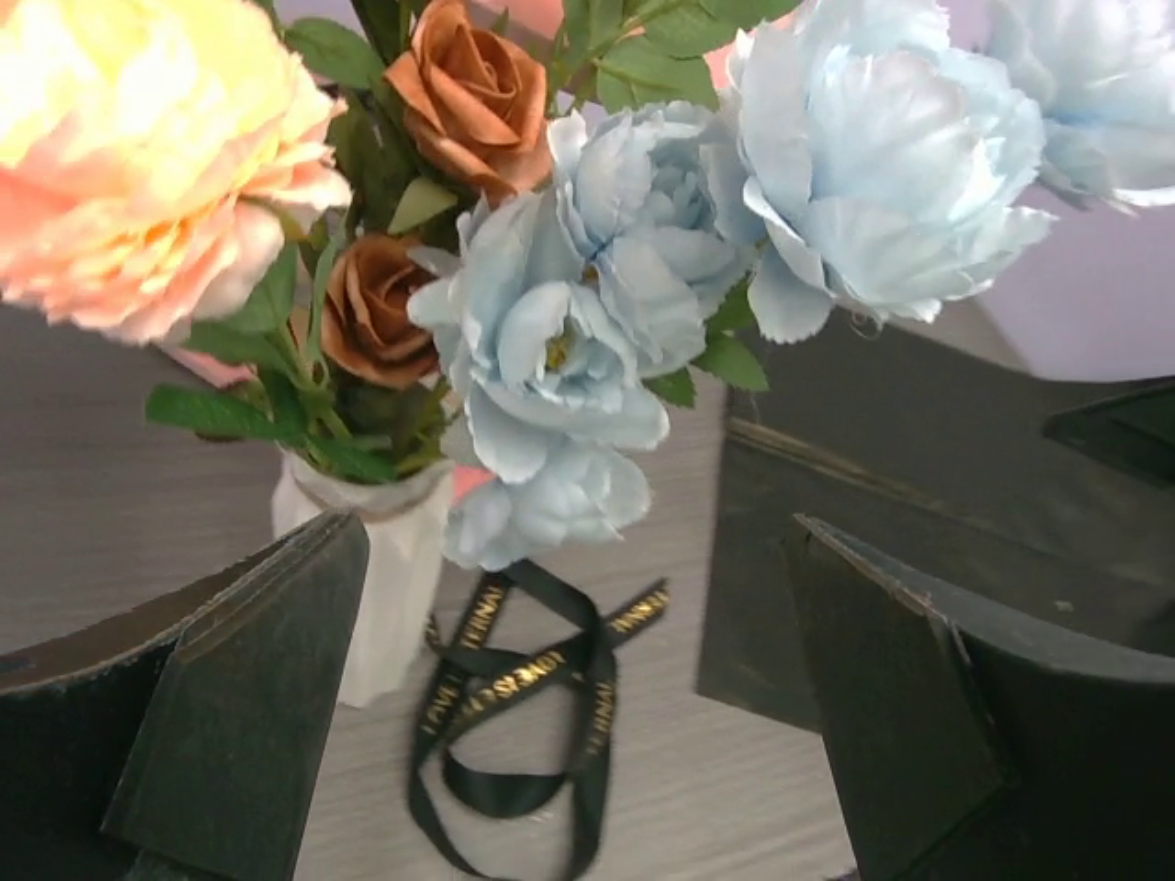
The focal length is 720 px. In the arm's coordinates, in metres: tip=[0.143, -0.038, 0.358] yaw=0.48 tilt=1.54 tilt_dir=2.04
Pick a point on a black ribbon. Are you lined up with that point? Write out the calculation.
Black ribbon: at (483, 680)
Where the gripper would land, going straight down: (416, 835)
Offset right in the image ~ 0.031 m
Offset up in the image ~ 0.091 m
Image right, in the arm's axes = (cos(yaw), sin(yaw)) = (cos(0.48), sin(0.48)) = (0.887, 0.462)
Image up, in the arm's axes = (-sin(yaw), cos(yaw)) = (-0.462, 0.887)
Move = offset right * image right + offset up * image up = 0.031 * (0.887, 0.462) + 0.091 * (-0.462, 0.887) = (-0.015, 0.095) m
Goal = tip + move = (0.143, -0.038) + (-0.015, 0.095) = (0.128, 0.057) m
Distance to move = sqrt((-0.015)**2 + 0.095**2) = 0.096 m
Lined up (within 0.02 m)? 0.096 >= 0.02, so no
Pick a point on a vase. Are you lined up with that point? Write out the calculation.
Vase: at (406, 512)
Where the gripper would land, going straight down: (416, 835)
Offset right in the image ~ -0.034 m
Offset up in the image ~ 0.081 m
Image right, in the arm's axes = (cos(yaw), sin(yaw)) = (cos(0.48), sin(0.48)) = (0.887, 0.462)
Image up, in the arm's axes = (-sin(yaw), cos(yaw)) = (-0.462, 0.887)
Move = offset right * image right + offset up * image up = -0.034 * (0.887, 0.462) + 0.081 * (-0.462, 0.887) = (-0.068, 0.056) m
Goal = tip + move = (0.143, -0.038) + (-0.068, 0.056) = (0.075, 0.018) m
Distance to move = sqrt((-0.068)**2 + 0.056**2) = 0.088 m
Lined up (within 0.02 m)? 0.088 >= 0.02, so no
